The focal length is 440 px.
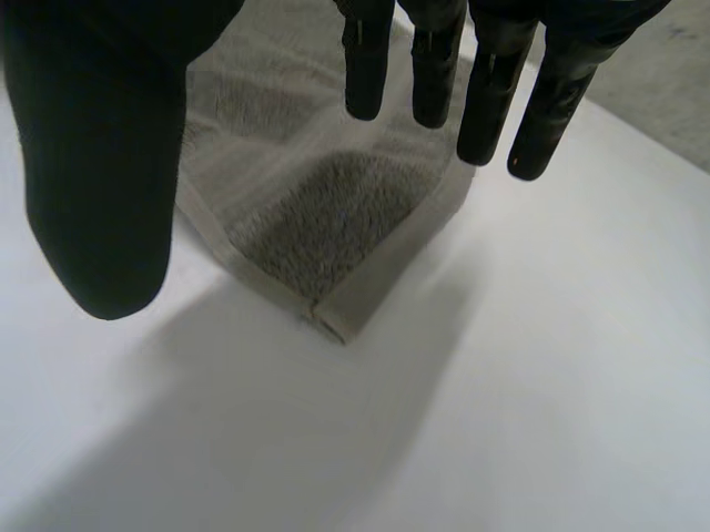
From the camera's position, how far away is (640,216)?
370 millimetres

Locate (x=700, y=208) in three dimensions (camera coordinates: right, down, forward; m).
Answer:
(0.359, -0.055, 0.444)

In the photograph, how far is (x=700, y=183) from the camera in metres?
0.502

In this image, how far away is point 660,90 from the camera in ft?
1.781

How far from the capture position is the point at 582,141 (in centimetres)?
44.9

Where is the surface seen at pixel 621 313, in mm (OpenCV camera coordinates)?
(167, 31, 267)

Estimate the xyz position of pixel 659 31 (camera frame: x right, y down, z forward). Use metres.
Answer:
(0.369, -0.276, 0.518)

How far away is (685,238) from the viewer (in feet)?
1.226

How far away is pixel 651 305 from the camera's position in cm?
28.4

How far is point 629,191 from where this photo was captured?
0.401 metres

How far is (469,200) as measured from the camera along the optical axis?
11.17 inches

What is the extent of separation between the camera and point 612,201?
1.215ft
